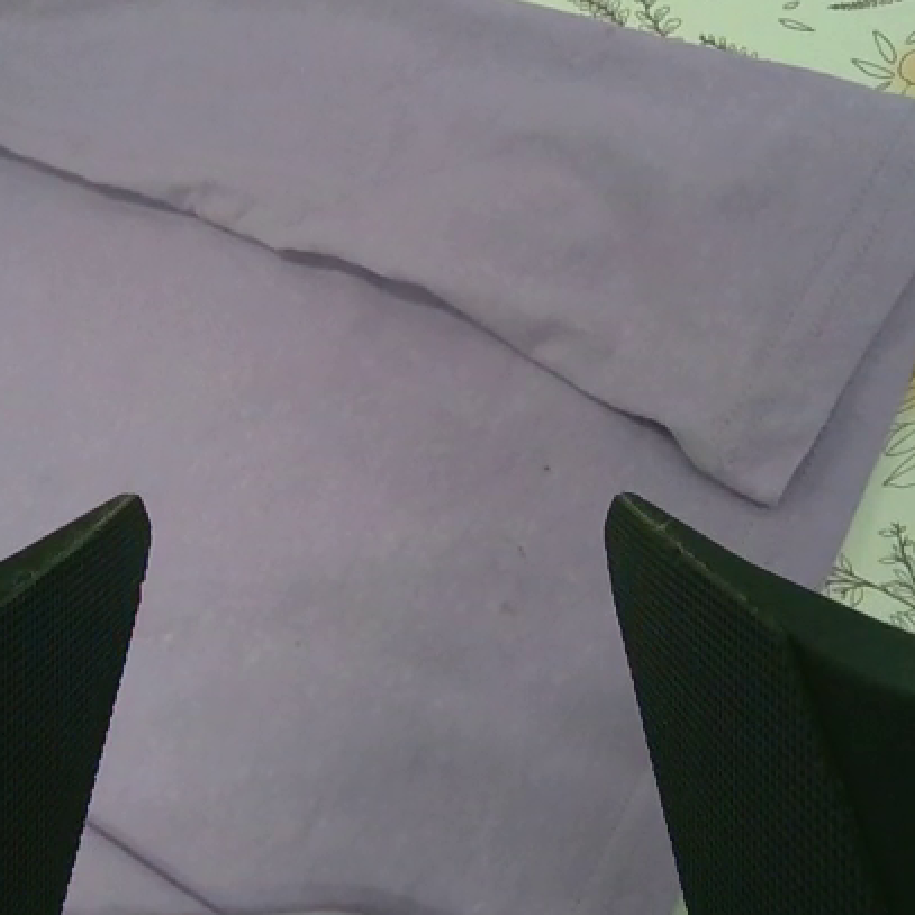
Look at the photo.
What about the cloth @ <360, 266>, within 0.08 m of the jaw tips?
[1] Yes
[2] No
2
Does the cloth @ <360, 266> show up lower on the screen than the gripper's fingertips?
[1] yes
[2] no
2
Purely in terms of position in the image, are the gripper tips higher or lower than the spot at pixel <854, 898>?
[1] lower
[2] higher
2
